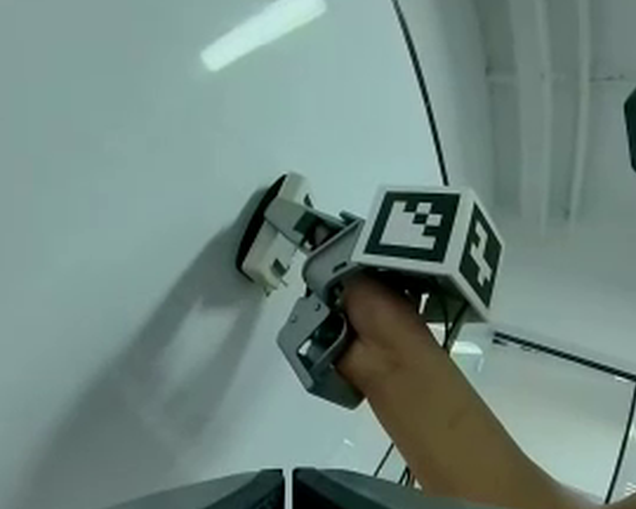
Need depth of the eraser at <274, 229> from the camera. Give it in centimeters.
32.9 cm.

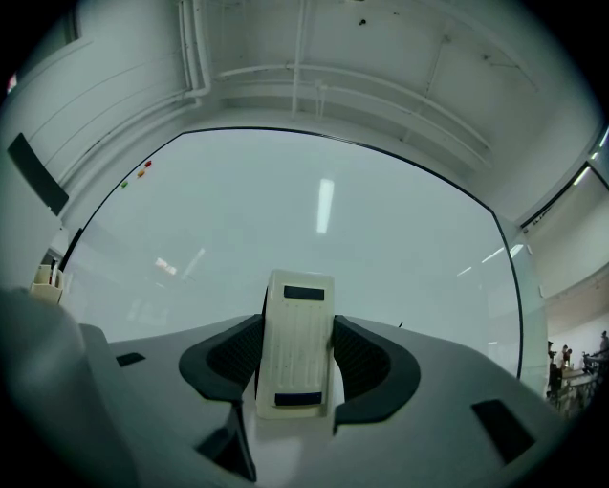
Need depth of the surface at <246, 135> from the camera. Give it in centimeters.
33.4 cm.

